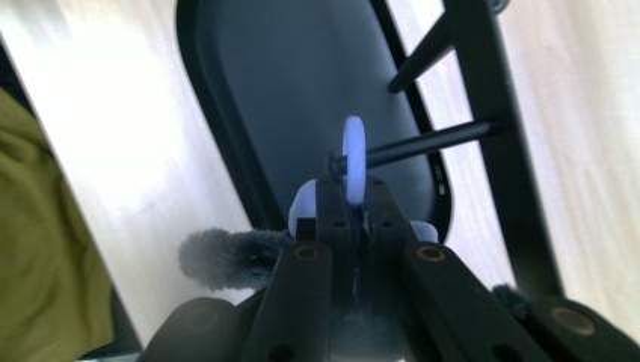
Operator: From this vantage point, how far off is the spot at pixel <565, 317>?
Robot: Its depth is about 2.2 in.
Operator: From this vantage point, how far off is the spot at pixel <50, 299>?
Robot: Its depth is about 14.5 in.
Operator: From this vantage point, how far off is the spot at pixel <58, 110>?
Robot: Its depth is about 11.4 in.
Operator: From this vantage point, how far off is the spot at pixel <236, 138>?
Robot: Its depth is about 10.9 in.
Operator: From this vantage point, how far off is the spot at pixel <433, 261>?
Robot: Its depth is about 2.7 in.
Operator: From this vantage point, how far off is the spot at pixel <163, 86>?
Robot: Its depth is about 10.9 in.
